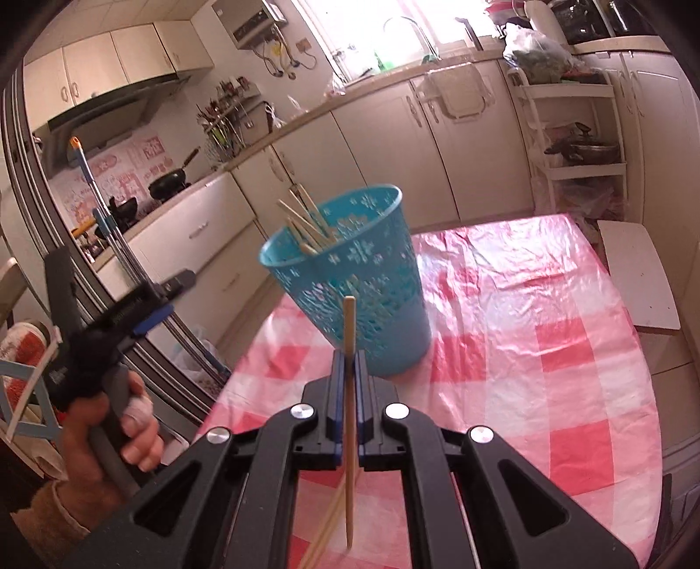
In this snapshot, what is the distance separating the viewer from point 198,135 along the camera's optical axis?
5.249 feet

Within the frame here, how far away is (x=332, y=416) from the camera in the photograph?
3.00 inches

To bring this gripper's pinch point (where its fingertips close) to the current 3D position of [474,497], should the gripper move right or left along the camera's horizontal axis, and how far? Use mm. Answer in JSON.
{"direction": "right", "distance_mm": 30}

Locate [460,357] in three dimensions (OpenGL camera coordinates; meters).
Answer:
(0.108, -0.062, -0.241)

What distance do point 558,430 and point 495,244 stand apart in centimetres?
27.2

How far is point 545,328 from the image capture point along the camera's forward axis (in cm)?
21.2

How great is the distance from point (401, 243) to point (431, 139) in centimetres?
97.7

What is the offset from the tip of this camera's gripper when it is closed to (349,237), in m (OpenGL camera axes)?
(-0.001, 0.072, -0.039)

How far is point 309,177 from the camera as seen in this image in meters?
1.23

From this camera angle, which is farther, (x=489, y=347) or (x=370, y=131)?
(x=370, y=131)

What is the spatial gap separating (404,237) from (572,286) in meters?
0.21

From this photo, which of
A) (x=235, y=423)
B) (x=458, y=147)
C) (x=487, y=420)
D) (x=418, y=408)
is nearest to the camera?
(x=487, y=420)

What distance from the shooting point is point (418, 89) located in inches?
30.87

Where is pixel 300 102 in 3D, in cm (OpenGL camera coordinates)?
(-31.7, 124.0, -140.6)

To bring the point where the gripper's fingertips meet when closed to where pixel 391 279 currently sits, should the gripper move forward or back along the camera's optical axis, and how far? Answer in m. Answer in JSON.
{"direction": "forward", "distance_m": 0.070}

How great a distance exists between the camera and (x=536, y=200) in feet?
2.58

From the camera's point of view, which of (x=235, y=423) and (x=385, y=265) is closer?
(x=385, y=265)

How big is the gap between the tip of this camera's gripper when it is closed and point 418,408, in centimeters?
12.8

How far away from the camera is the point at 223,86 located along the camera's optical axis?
1.36 meters

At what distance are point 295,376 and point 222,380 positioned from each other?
53.8 centimetres

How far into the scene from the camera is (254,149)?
1.20 metres

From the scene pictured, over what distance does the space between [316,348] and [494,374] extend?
22.2 centimetres

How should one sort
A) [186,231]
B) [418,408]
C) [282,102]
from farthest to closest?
[282,102] > [186,231] > [418,408]

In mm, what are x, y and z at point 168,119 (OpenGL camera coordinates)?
(-1394, 1337, -1390)

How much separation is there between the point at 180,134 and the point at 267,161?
3.531 feet

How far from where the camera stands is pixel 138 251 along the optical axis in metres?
0.87

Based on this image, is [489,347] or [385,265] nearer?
[385,265]
